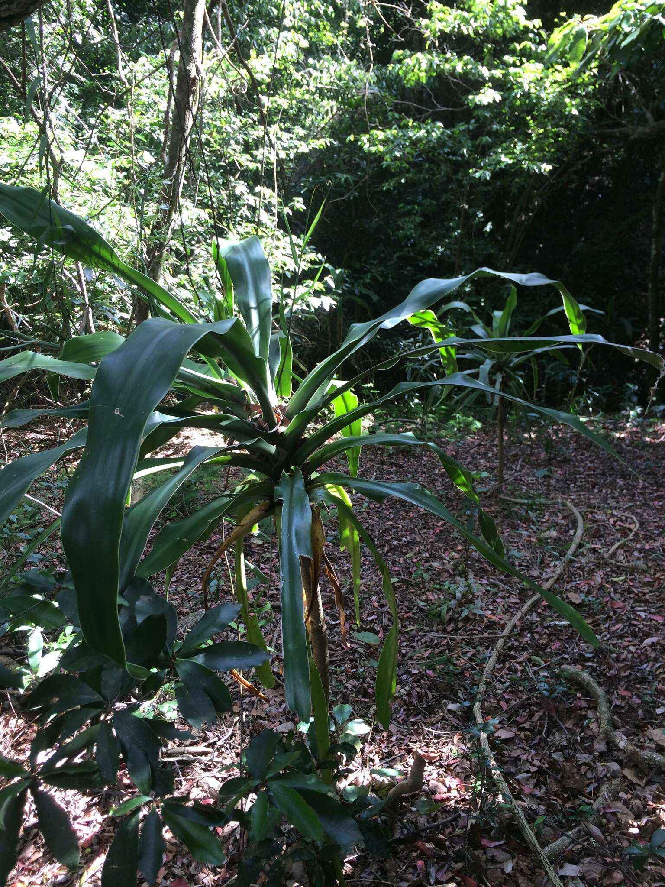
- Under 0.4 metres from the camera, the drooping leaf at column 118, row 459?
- no
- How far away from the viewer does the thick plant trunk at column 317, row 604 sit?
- 1.49 metres or so.
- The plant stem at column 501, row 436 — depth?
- 3.82 metres.
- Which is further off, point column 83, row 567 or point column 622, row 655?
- Point column 622, row 655 sits farther back.
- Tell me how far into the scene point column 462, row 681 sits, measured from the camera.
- I'd say 2.28 metres.
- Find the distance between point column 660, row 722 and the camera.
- Looks like 2.04 metres.
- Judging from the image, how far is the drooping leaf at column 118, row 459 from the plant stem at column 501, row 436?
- Just about 3.22 metres.
